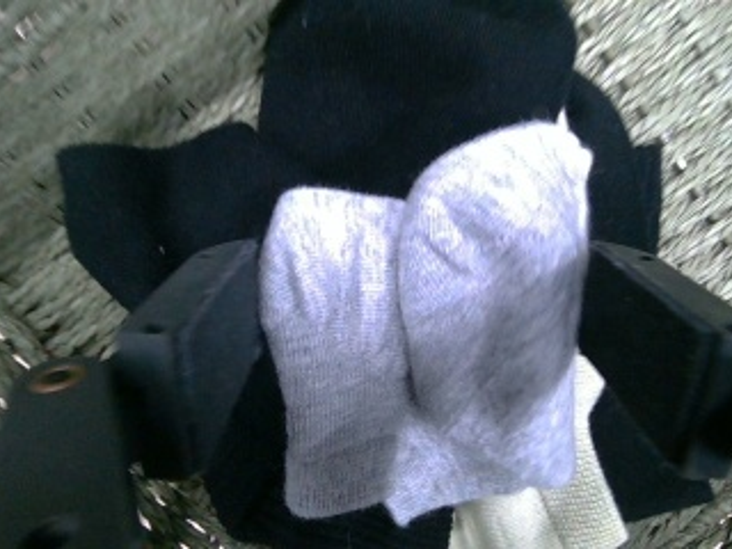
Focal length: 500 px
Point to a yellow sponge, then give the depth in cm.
not in frame

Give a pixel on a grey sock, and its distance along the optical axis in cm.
(442,332), 10 cm

